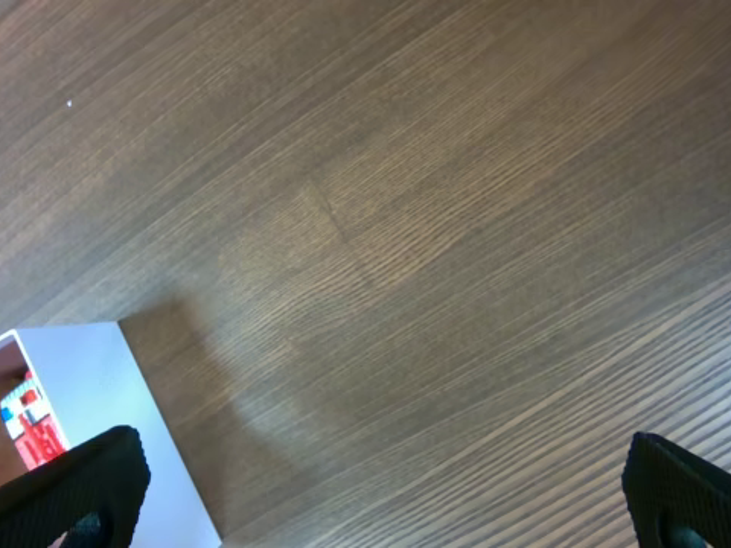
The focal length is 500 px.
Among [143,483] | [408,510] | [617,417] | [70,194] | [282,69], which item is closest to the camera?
[143,483]

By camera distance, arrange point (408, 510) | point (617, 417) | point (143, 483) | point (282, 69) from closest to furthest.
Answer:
1. point (143, 483)
2. point (617, 417)
3. point (408, 510)
4. point (282, 69)

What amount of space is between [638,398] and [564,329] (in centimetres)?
6.4

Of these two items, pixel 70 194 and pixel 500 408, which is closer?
pixel 500 408

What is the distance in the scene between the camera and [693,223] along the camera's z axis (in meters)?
0.313

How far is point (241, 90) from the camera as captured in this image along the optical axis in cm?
38.5

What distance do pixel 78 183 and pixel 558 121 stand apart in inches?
14.90

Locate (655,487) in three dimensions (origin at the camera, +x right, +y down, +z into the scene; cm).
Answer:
(5.0, 3.7, 8.2)

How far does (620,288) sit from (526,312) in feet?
0.208

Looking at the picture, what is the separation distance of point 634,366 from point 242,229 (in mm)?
293

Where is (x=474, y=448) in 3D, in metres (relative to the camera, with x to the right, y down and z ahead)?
(0.075, 0.120, 0.337)

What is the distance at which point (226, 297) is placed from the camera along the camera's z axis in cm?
38.1

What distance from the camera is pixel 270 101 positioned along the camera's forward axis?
380 mm

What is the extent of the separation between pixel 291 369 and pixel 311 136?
17.4 cm

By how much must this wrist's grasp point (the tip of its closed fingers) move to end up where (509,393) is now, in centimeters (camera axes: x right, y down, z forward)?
(9.5, 4.7, 23.9)

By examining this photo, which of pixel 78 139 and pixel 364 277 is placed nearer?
pixel 364 277

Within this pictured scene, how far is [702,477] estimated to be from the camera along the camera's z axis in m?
0.071

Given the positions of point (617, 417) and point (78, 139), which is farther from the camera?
point (78, 139)

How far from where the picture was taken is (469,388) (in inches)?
13.36

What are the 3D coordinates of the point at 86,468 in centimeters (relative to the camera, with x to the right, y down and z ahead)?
(-4.3, 3.0, 7.8)

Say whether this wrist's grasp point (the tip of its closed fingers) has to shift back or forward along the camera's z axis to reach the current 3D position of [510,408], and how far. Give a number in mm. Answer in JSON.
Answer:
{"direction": "forward", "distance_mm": 238}

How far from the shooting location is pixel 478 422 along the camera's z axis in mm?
337

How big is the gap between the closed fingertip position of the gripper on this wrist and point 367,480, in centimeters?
28.0

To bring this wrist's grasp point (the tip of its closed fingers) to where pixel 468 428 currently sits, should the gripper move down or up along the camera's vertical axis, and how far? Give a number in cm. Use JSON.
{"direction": "down", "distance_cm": 7.2}

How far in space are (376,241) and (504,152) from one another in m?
0.109

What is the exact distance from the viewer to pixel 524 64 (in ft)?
1.118

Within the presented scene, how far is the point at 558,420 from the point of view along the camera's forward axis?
326mm
